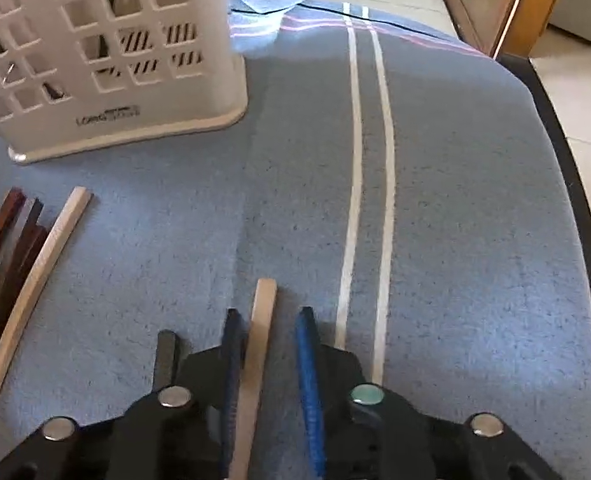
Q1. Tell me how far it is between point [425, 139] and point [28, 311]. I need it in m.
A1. 0.183m

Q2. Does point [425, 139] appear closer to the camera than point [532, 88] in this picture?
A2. yes

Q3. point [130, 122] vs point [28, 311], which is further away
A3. point [130, 122]

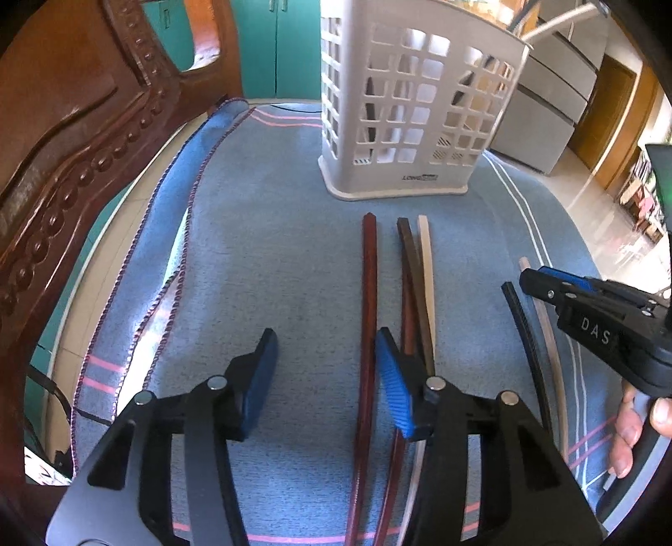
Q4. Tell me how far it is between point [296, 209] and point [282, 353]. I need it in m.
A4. 0.101m

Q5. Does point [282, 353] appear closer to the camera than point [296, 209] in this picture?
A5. yes

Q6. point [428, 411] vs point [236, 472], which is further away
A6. point [236, 472]

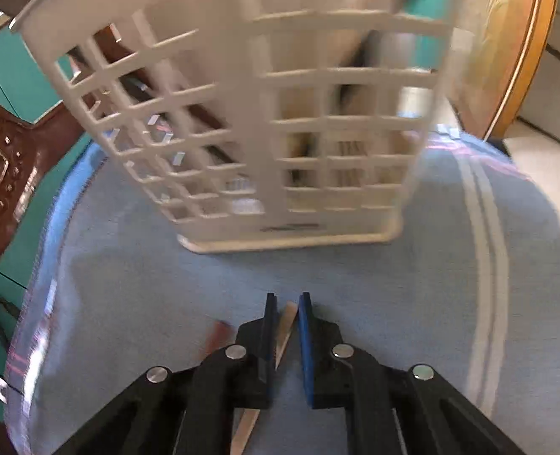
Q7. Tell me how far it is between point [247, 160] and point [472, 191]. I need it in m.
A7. 0.161m

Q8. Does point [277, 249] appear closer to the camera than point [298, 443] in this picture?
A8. no

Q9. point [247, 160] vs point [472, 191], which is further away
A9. point [472, 191]

